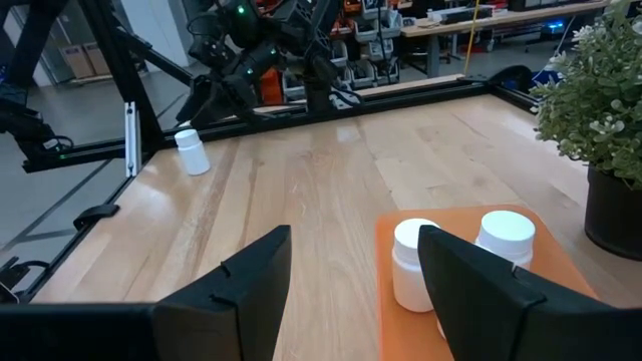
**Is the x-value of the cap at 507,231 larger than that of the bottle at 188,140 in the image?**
yes

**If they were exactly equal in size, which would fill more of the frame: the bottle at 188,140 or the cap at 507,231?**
the cap

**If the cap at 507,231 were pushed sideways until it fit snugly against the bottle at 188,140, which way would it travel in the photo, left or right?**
left

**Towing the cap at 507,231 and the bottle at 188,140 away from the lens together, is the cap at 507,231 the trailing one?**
yes

